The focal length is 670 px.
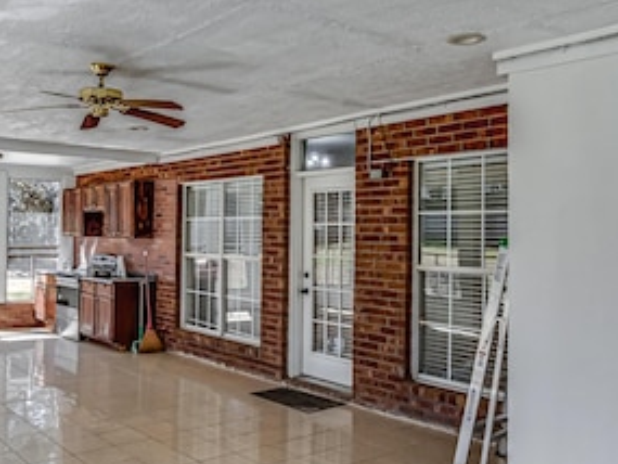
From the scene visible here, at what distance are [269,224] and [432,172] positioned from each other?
1.90 meters

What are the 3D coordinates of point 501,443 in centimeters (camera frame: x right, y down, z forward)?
(130, 146, 478)

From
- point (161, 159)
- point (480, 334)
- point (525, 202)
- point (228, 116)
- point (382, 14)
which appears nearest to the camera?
point (382, 14)

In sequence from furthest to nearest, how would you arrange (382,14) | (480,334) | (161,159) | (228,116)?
(161,159) > (228,116) > (480,334) > (382,14)

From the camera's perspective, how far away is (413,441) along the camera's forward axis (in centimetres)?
500

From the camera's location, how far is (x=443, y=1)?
10.7ft

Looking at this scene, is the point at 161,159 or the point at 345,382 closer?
the point at 345,382

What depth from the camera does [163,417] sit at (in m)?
5.21

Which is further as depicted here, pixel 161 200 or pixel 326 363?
pixel 161 200

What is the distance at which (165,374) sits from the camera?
688 centimetres

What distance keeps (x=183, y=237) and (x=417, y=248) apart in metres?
3.45

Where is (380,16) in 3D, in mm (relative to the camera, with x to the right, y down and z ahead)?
(327, -1049, 3429)

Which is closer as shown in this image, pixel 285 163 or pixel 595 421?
pixel 595 421

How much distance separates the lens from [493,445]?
4749 mm

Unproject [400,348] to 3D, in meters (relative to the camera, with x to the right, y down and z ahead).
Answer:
(0.72, 0.96, 5.60)

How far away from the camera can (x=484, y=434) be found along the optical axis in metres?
4.63

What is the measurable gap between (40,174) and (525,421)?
26.8ft

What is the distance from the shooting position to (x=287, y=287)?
6.66 m

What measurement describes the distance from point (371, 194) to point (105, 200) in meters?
4.54

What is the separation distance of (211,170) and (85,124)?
10.8 ft

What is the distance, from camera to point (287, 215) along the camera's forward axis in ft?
21.8

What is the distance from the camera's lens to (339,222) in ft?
21.1

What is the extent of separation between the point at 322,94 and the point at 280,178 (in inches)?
67.2
